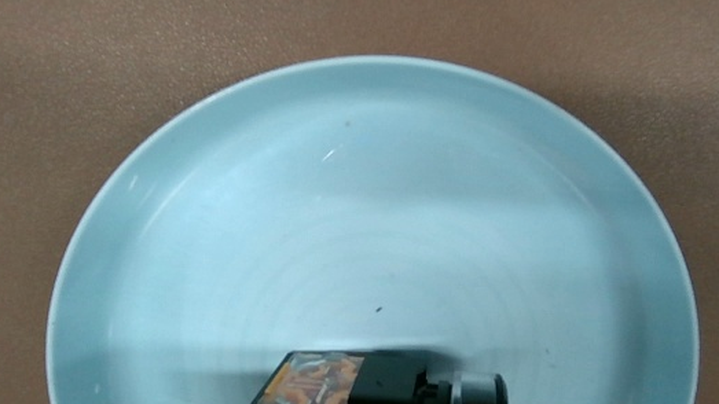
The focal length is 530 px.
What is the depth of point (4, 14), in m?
0.141
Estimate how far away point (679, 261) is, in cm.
14.6
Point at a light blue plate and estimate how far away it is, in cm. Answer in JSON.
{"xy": [370, 201], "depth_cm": 15.6}
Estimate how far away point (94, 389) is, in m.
0.158
